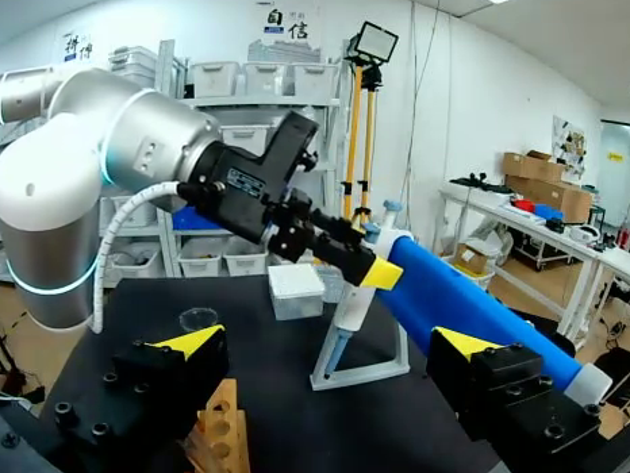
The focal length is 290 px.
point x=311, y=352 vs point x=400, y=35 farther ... point x=400, y=35
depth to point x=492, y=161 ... 2.7m
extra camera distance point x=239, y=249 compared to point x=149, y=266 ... 0.5m
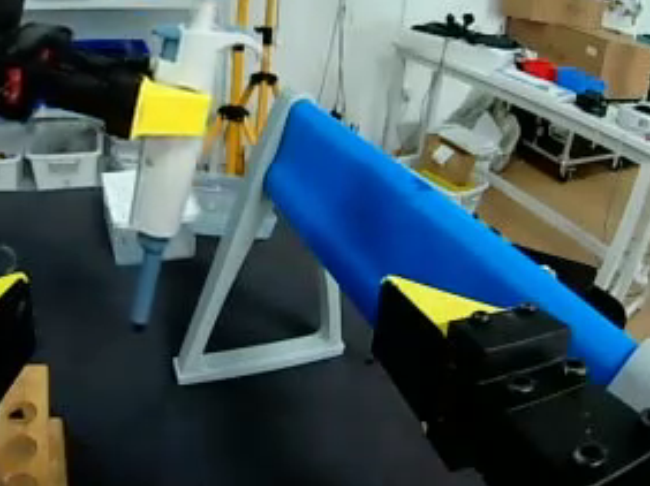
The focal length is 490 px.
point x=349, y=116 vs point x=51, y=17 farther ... point x=349, y=116
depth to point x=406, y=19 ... 2.7m
